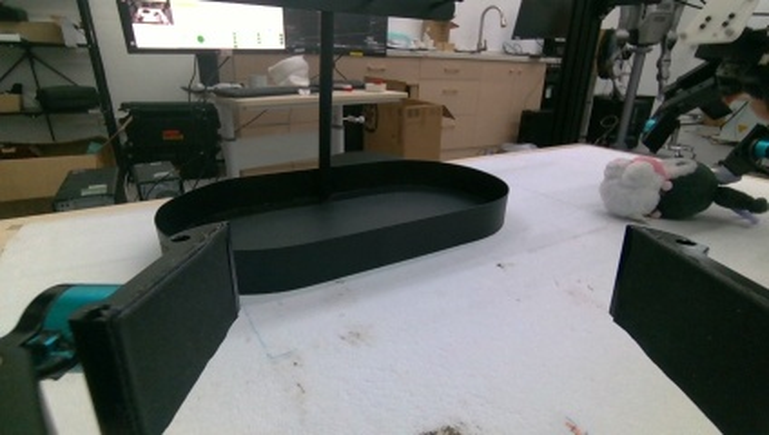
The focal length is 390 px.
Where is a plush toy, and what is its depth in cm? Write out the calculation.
Location: (652, 187)
Edge pixels: (684, 218), (685, 160)
Apparent size = sqrt((685 - 684)^2 + (218 - 160)^2) = 58 px
Real size: about 5.4 cm
Depth = focal length * real size / apparent size = 390 * 5.4 / 58 = 36.3 cm
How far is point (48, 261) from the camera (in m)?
0.269
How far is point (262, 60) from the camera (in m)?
1.777
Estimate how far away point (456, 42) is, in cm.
306.3
